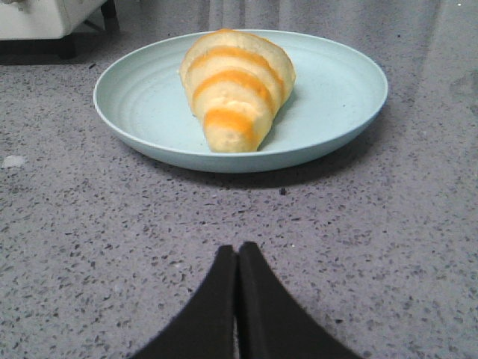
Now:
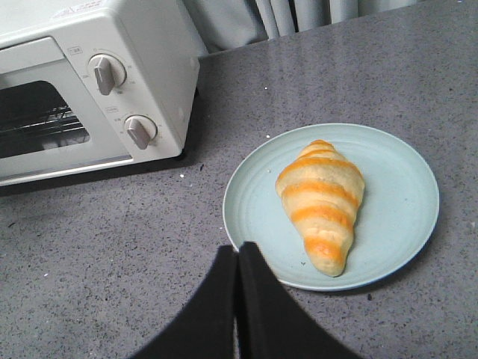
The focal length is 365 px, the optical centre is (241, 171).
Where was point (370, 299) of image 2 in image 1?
[283, 194]
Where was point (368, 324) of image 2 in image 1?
[276, 219]
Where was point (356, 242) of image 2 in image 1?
[275, 137]
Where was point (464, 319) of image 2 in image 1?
[414, 220]
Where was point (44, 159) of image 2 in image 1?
out of view
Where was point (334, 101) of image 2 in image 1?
hidden
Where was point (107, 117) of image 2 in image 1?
out of view
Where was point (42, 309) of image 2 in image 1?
out of view
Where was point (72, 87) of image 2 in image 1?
out of view
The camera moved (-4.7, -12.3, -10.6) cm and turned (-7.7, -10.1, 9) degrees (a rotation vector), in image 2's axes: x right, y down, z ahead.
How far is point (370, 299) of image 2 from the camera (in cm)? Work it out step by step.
In image 1: (283, 194)
Lens distortion: small
With the camera's turn undone = (283, 194) rotated by (7.7, 10.1, -9) degrees = (350, 133)
Parallax in y = 133 − 299 = -166 px
Pixels from centre = 133 − 171 = -38 px
Depth = (focal length × move down − pixels from centre × move ahead) / parallax = (365 × (-12.3) − (-38) × (-10.6)) / (-166) = (-4489.5 − 402.8) / (-166) = -4892.3 / (-166) = 29.5 cm
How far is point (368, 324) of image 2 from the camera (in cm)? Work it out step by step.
In image 1: (276, 219)
Lens distortion: small
With the camera's turn undone = (276, 219) rotated by (7.7, 10.1, -9) degrees = (346, 159)
Parallax in y = 159 − 324 = -165 px
Pixels from centre = 159 − 171 = -12 px
Depth = (focal length × move down − pixels from centre × move ahead) / parallax = (365 × (-12.3) − (-12) × (-10.6)) / (-165) = (-4489.5 − 127.2) / (-165) = -4616.7 / (-165) = 28.0 cm
